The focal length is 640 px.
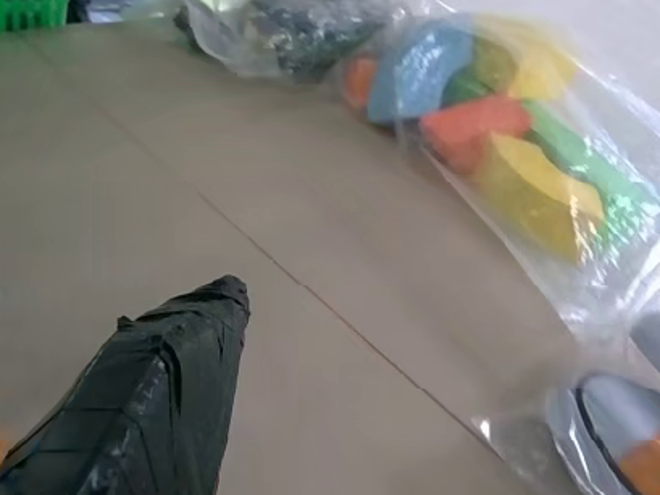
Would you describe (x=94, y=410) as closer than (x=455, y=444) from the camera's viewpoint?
Yes

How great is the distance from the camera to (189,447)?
78 millimetres

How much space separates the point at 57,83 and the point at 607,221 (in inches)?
17.65

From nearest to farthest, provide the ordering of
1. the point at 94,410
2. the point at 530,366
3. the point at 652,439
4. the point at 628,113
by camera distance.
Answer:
the point at 94,410, the point at 652,439, the point at 530,366, the point at 628,113

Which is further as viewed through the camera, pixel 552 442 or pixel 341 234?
pixel 341 234

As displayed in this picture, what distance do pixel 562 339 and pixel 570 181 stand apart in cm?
11.9

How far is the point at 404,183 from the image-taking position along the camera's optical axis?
52.7cm

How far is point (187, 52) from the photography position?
63.9 centimetres

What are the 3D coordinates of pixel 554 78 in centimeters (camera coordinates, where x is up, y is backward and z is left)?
(14.8, -54.5, -19.6)

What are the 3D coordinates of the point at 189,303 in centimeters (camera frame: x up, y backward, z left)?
(-0.8, -9.0, 1.9)

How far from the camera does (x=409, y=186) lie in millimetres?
524

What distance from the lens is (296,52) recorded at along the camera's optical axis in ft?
1.860

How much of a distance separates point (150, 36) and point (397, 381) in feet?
1.500

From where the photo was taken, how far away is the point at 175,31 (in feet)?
2.118

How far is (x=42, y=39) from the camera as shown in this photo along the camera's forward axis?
603 mm

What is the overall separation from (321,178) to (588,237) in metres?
0.207

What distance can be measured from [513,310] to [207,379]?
1.232 feet

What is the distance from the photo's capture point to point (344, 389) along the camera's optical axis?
13.98 inches

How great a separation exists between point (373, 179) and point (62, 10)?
35.2 centimetres

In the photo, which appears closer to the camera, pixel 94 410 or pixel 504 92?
pixel 94 410

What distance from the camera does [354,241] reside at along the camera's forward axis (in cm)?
45.4

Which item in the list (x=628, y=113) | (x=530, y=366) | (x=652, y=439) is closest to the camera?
(x=652, y=439)

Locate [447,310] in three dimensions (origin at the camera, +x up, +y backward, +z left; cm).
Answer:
(-4.2, -41.7, -7.8)
